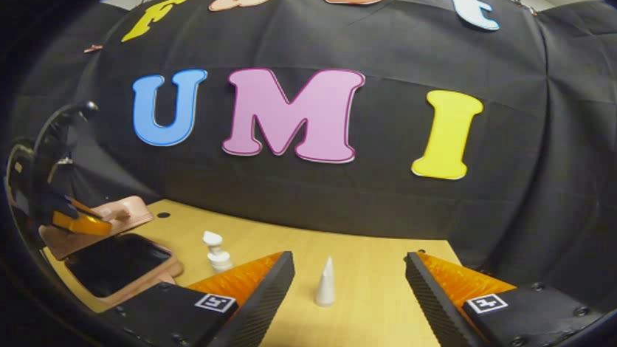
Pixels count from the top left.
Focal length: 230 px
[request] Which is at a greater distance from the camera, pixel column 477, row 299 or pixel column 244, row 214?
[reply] Pixel column 244, row 214.
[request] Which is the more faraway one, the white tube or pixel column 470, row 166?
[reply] Pixel column 470, row 166.
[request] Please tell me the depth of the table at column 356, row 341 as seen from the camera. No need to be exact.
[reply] 0.27 m.
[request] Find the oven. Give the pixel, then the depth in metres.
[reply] I don't see the oven anywhere in the frame.
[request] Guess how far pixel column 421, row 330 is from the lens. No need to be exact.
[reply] 0.27 m.
